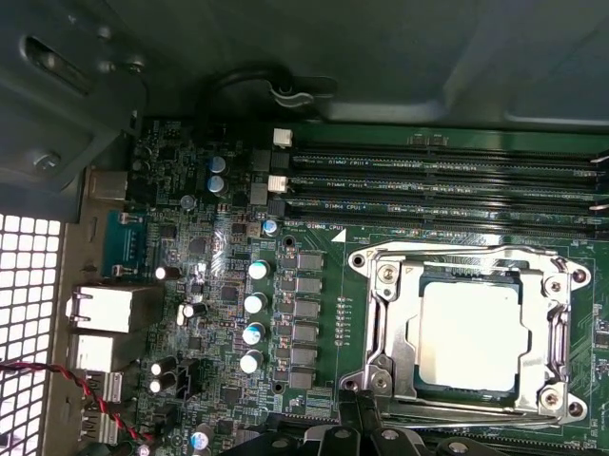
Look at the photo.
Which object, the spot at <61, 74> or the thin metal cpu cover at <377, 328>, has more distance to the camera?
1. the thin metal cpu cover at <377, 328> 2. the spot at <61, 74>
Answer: 1
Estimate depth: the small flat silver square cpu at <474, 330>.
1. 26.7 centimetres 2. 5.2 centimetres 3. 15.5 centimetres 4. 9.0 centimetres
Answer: 3
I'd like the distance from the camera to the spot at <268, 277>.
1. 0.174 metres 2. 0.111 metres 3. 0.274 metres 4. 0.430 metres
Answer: 1
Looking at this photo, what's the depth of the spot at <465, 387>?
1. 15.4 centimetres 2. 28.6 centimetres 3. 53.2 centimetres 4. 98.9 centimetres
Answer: 1
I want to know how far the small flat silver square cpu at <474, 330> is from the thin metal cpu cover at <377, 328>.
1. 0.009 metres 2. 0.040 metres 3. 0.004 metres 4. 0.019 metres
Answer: 2
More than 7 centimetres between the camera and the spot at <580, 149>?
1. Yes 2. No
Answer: 1
